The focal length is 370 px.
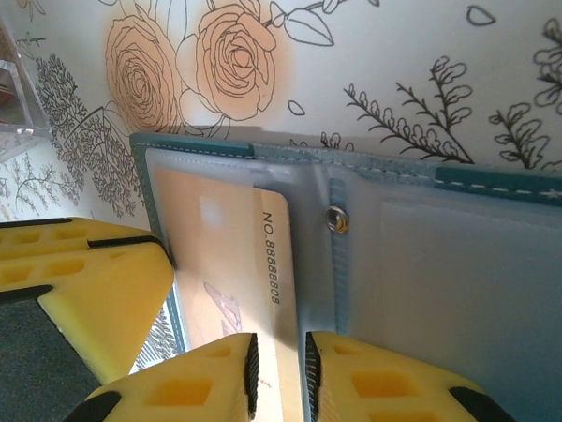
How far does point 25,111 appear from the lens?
0.532 ft

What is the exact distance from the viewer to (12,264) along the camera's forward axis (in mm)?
98

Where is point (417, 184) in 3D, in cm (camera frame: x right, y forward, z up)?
(2.4, 6.5, 0.5)

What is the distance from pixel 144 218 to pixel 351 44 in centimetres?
10.7

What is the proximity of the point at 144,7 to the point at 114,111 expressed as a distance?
0.042 meters

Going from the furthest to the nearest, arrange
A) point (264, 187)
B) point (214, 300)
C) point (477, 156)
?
point (214, 300) → point (264, 187) → point (477, 156)

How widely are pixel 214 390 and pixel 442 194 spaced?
52mm

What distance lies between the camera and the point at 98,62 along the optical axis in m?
0.122

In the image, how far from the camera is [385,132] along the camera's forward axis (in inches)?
2.74

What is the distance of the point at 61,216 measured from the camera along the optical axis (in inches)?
8.12

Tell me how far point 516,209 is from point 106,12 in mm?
121

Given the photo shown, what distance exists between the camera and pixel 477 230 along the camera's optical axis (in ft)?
0.199

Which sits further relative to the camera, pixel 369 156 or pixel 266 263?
pixel 266 263

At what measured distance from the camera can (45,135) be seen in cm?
16.9

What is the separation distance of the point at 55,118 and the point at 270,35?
0.130 metres

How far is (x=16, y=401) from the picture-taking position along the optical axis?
87 millimetres

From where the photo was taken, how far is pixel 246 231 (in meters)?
0.098

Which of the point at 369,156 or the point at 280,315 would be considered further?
the point at 280,315

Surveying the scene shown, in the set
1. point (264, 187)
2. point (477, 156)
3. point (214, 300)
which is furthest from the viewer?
point (214, 300)

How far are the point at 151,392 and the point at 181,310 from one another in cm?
8.0

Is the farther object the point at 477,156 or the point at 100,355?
the point at 100,355

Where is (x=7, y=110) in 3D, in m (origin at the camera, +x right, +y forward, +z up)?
(-0.120, 0.158, 0.044)

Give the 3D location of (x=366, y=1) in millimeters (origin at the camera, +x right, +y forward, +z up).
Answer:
(15, 63, 36)
